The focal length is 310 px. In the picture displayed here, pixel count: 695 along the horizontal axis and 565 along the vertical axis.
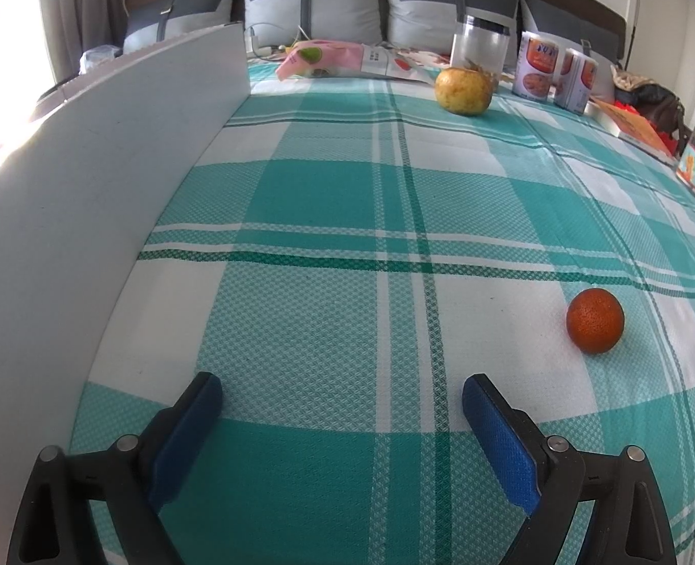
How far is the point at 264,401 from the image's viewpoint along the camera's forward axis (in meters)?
0.11

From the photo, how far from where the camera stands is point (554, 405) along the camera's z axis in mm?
105

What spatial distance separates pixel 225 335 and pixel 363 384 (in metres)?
0.06

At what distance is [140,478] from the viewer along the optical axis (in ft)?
0.18

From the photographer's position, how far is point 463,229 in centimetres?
17.0

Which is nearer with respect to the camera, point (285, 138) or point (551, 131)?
point (285, 138)

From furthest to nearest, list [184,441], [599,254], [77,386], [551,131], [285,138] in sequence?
1. [551,131]
2. [285,138]
3. [599,254]
4. [77,386]
5. [184,441]

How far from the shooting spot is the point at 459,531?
0.08 meters

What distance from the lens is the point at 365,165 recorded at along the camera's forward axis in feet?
0.69

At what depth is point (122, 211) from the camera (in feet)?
0.45

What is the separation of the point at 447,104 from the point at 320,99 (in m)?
0.14

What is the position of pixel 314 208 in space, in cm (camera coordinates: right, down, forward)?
(-1.9, -4.3, 17.9)

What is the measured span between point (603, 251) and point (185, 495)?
0.27 m

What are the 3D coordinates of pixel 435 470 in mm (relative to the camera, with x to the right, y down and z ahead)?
(31, 65, 93)

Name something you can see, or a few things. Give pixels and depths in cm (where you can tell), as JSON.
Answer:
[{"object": "larger yellow-green fruit", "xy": [462, 91], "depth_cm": 26.8}, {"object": "green plaid cloth", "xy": [344, 198], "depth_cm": 18.5}, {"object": "tall white board", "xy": [63, 239]}, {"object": "small orange fruit", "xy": [595, 320], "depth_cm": 10.8}]

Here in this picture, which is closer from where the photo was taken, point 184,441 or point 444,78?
point 184,441

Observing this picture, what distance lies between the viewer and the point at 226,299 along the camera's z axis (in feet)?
0.45

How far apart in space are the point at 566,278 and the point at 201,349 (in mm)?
192
